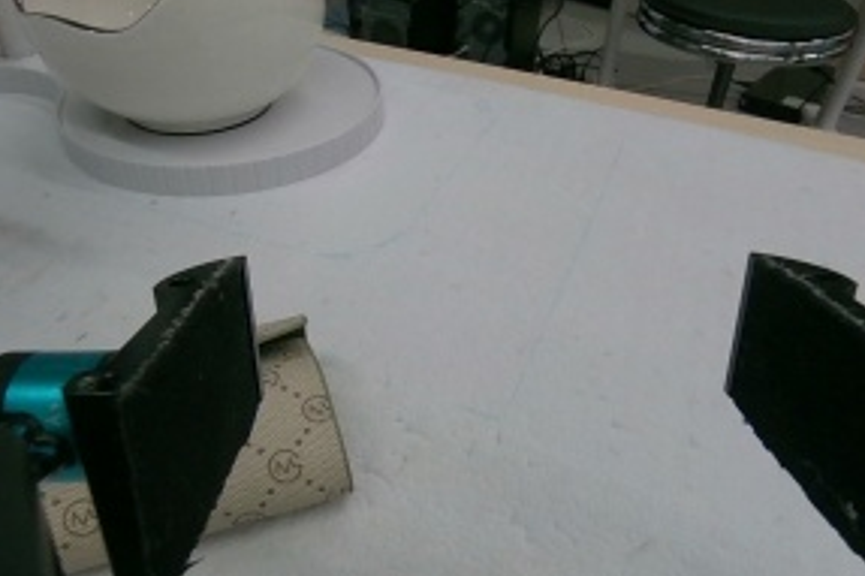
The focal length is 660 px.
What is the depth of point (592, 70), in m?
2.05
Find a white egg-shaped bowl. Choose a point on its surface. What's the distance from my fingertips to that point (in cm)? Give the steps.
Where the fingertips would meet: at (493, 369), depth ≈ 11.2 cm
White egg-shaped bowl: at (179, 46), depth ≈ 26.1 cm
Ahead = object depth - fingertip depth = 26.1 - 11.2 = 14.9 cm
Right of the fingertips ≈ -11.4 cm
Down from the fingertips ≈ -12.0 cm
Total distance = √(ahead² + right² + down²) = √(14.9² + (-11.4)² + (-12.0)²) = 22.3 cm
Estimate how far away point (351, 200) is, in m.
0.30
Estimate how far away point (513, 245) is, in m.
0.28
